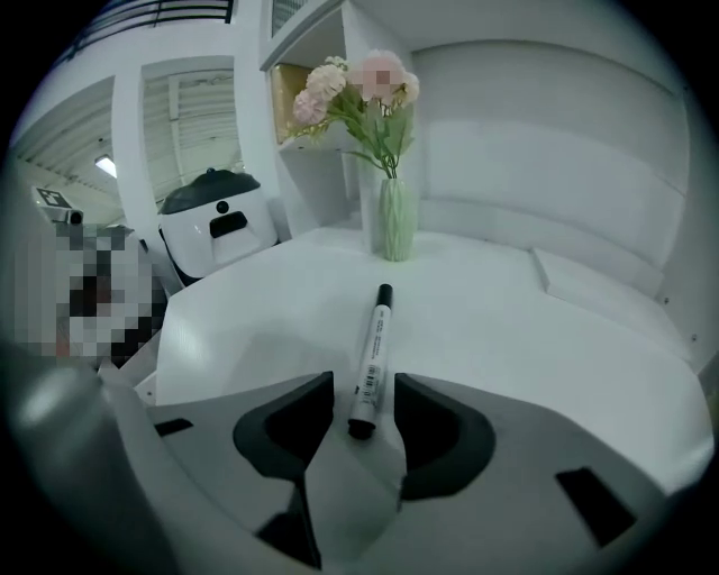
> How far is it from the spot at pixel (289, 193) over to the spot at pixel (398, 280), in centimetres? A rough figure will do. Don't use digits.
forty-two centimetres
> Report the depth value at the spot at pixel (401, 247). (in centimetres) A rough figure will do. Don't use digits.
twenty-seven centimetres
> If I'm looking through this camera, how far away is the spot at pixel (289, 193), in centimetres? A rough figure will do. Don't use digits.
forty-three centimetres
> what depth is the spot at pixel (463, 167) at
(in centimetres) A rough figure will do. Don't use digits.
thirty-two centimetres
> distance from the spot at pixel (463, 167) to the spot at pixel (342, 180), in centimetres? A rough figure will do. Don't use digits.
forty centimetres
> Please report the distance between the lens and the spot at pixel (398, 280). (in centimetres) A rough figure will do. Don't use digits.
twenty-four centimetres
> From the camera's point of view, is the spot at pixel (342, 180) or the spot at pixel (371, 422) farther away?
the spot at pixel (342, 180)
